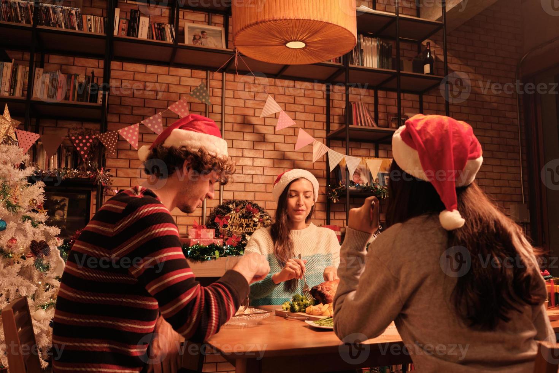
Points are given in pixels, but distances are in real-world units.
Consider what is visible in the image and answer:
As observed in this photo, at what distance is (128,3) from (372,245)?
3.85 metres

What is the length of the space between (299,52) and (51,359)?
275 cm

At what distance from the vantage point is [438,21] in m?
4.88

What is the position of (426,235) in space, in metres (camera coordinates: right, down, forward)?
(0.38, 0.13, 1.19)

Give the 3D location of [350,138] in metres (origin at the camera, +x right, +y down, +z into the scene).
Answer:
(0.73, -0.50, 4.73)

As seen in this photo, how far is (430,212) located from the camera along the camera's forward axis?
4.10ft

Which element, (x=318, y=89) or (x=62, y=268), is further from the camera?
(x=318, y=89)

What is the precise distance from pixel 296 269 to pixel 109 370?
0.90 metres

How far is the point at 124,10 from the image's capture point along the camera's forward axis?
4191 mm

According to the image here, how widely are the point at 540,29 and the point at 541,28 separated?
24mm

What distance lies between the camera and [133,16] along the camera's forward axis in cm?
397

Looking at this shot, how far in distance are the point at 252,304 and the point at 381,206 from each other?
2.53 metres

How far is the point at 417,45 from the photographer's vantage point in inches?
199

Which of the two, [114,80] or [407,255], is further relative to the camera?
[114,80]

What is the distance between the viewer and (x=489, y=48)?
17.4 ft

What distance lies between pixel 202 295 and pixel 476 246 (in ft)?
2.36

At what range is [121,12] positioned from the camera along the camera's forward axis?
417cm

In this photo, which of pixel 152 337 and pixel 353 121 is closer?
pixel 152 337

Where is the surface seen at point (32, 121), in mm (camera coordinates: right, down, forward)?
(-2116, -553, 3906)

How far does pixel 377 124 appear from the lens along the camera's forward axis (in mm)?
4836

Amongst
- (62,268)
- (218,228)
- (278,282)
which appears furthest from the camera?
(218,228)

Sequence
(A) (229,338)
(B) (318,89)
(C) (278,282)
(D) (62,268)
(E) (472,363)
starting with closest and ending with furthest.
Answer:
(E) (472,363) < (A) (229,338) < (C) (278,282) < (D) (62,268) < (B) (318,89)

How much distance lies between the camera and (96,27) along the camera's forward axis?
385 cm
